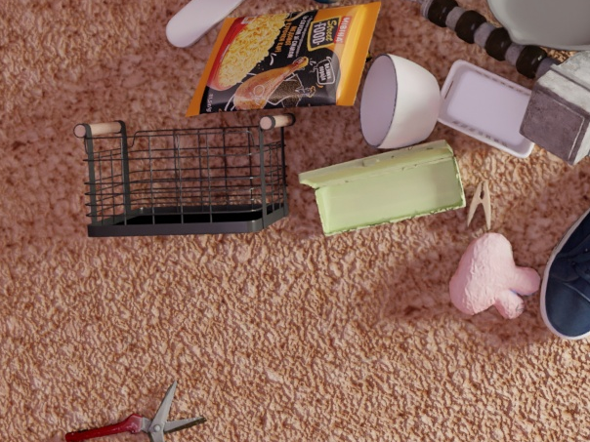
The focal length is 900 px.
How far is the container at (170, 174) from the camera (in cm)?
109.0
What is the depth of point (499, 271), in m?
1.078
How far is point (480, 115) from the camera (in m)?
1.074
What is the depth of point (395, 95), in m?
1.054
